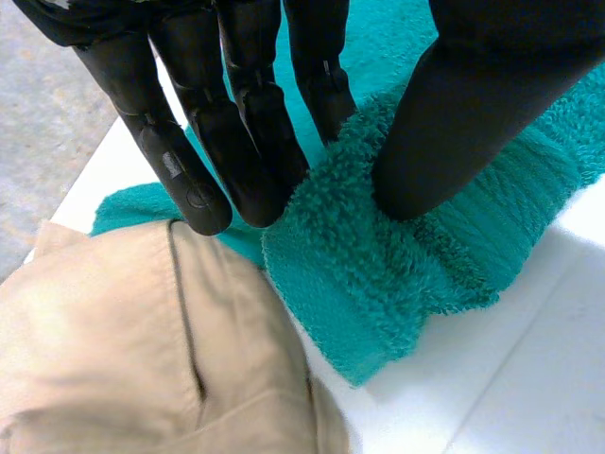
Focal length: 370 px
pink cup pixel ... Not visible
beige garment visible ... Yes
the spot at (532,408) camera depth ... 11.0 cm
